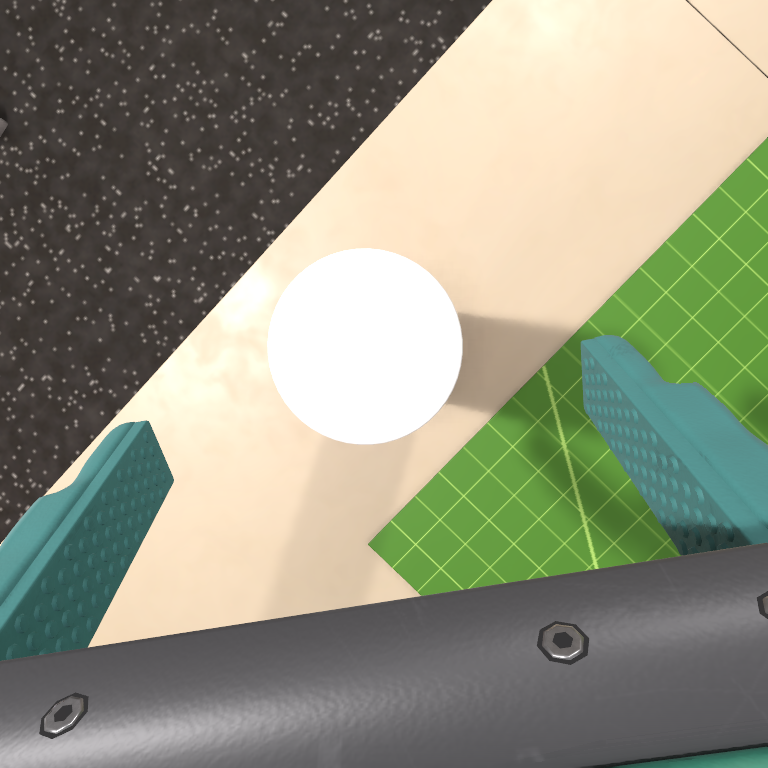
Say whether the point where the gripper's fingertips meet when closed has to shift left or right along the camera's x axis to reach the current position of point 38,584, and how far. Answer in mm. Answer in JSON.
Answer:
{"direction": "left", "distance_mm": 56}

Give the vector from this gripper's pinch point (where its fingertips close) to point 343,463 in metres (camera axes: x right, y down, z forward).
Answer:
(-0.026, 0.051, 0.282)

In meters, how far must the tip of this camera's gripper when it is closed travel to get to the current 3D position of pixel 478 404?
0.283

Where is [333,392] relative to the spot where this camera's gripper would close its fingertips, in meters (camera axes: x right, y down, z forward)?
(-0.011, -0.005, 0.027)

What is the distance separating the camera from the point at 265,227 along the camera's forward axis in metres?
1.348

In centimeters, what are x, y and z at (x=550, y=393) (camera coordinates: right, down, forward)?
(12.0, 0.7, 42.0)

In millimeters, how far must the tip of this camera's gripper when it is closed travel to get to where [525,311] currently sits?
294

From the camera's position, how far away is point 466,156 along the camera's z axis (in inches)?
16.38

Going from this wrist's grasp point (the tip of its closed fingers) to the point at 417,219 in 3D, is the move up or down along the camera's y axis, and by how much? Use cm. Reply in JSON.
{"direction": "up", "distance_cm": 12.6}

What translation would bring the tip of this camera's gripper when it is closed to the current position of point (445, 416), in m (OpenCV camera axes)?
(0.050, 0.016, 0.276)

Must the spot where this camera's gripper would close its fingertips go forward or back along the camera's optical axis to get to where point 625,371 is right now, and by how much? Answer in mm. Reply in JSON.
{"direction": "back", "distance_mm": 27}

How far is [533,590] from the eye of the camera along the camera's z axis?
0.203ft

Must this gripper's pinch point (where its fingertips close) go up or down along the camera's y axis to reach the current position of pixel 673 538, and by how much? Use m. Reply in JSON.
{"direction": "down", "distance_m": 0.020}

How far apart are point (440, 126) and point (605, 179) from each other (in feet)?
0.400

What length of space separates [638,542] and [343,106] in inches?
47.09

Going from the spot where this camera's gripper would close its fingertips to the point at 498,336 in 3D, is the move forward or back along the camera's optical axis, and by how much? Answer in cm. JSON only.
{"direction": "forward", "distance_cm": 27.0}

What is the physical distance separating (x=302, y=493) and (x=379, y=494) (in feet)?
0.190

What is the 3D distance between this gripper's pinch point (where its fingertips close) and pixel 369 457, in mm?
285

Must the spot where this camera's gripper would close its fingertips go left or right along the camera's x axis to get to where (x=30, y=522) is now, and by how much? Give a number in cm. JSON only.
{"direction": "left", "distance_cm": 6.6}

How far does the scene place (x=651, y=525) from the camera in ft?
1.383
